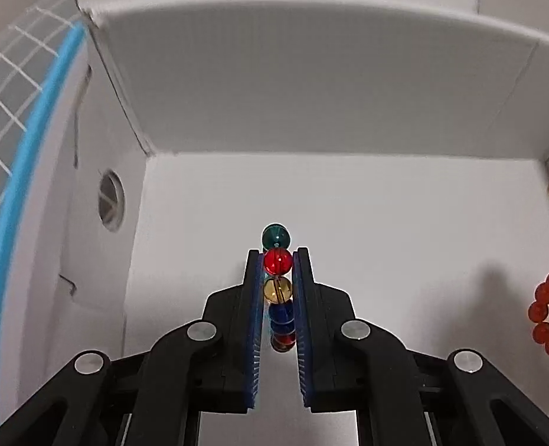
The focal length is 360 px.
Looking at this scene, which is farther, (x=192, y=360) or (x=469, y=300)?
(x=469, y=300)

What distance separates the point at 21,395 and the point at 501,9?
18.61 inches

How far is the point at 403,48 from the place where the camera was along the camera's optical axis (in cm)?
15.8

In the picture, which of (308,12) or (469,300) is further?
(469,300)

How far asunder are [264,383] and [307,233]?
0.094 metres

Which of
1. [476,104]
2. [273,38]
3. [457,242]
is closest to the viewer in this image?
[273,38]

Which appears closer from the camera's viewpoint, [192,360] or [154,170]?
[192,360]

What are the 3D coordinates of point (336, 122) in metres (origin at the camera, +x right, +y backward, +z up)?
(0.038, -0.215, 0.062)

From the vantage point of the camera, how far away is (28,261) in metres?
0.105

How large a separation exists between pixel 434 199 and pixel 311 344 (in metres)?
0.190

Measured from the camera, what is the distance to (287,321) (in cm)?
12.7

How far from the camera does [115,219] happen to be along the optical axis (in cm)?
19.5

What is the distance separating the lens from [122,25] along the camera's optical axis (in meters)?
0.141

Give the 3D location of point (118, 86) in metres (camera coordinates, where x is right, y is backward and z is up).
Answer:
(-0.087, -0.177, 0.073)

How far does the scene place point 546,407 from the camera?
173 mm

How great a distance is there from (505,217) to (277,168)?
173 millimetres

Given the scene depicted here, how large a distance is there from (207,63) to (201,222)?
0.099 m

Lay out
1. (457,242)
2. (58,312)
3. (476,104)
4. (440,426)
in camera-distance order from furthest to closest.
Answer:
(457,242), (476,104), (58,312), (440,426)

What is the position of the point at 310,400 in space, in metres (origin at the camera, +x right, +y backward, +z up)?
(0.007, -0.070, -0.038)

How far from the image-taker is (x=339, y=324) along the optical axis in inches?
3.40

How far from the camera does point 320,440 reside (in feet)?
0.580

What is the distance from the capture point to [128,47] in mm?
154

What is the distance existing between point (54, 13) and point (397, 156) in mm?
388
